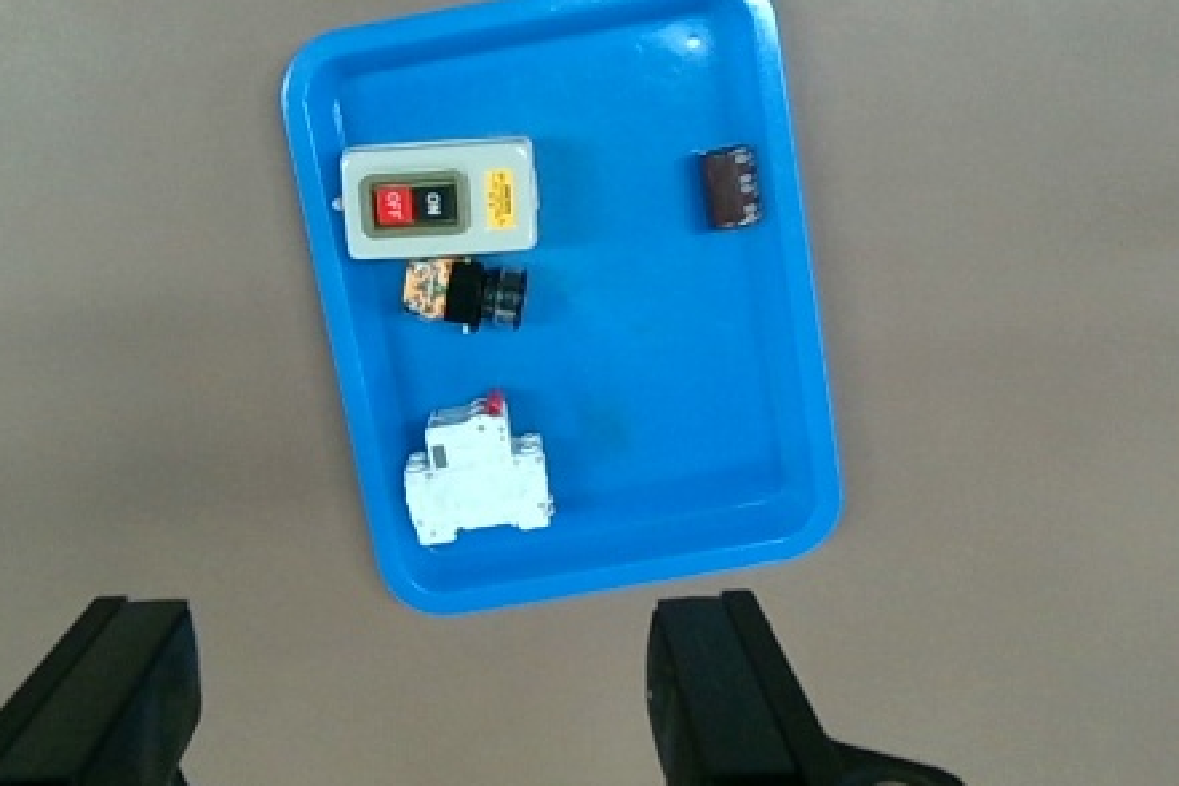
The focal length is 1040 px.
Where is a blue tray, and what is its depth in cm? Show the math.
Pixel: (661, 362)
Opposite edges: (330, 334), (810, 249)
Size in the image = sqrt((810 - 330)^2 + (334 - 249)^2) = 487 px
Physical size: about 26.4 cm
Depth = focal length * physical size / size in the image = 1040 * 26.4 / 487 = 56.4 cm
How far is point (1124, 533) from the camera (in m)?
0.609
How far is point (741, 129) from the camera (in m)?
0.568
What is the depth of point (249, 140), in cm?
58.5
